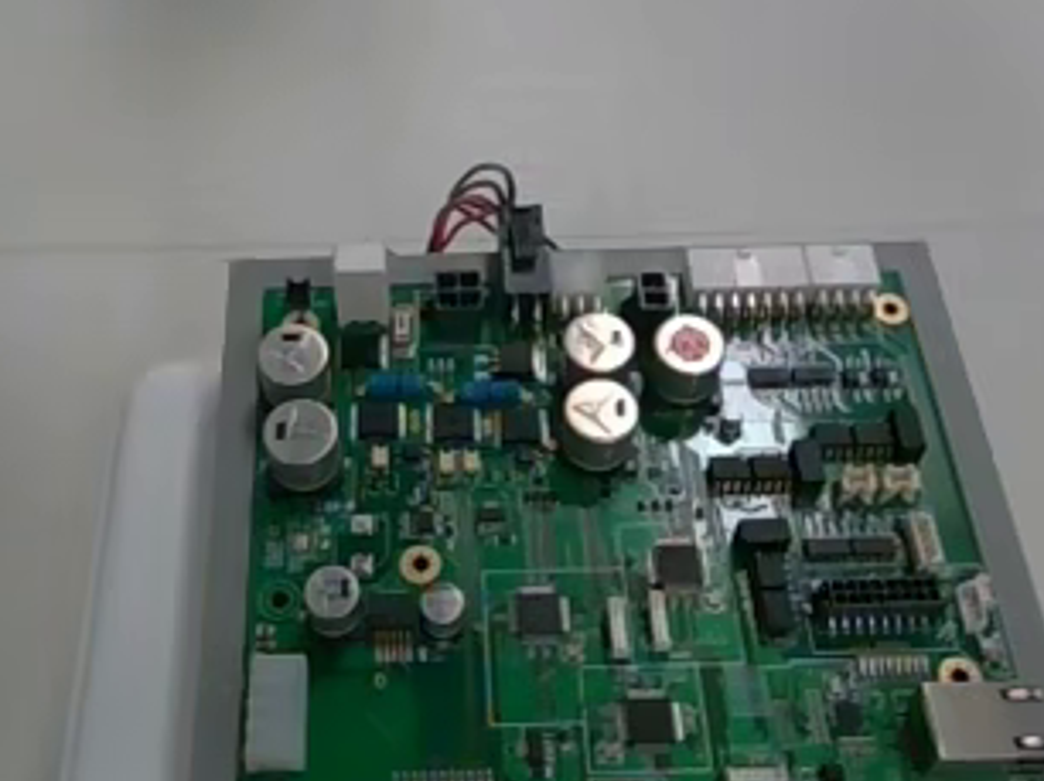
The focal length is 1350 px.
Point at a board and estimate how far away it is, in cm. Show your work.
Location: (786, 581)
Edge pixels: (249, 556), (975, 534)
Apparent size = √((975 - 249)² + (556 - 534)²) = 726 px
Actual size ≈ 17.2 cm
Depth = focal length × actual size / apparent size = 1350 × 17.2 / 726 = 32.0 cm
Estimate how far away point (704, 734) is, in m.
0.291
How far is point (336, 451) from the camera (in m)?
0.324
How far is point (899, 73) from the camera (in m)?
0.612
